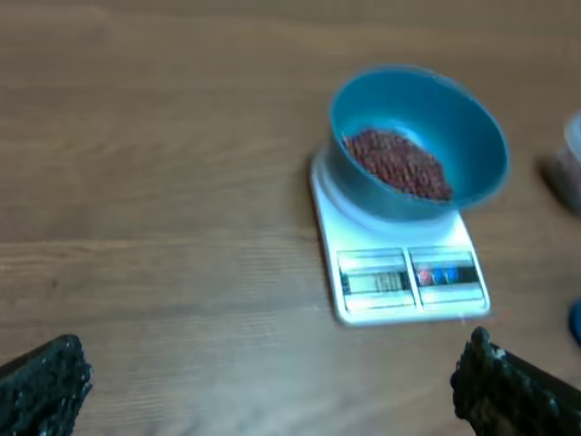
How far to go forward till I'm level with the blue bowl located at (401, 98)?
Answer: 0.362 m
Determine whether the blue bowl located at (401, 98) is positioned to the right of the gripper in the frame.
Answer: Yes
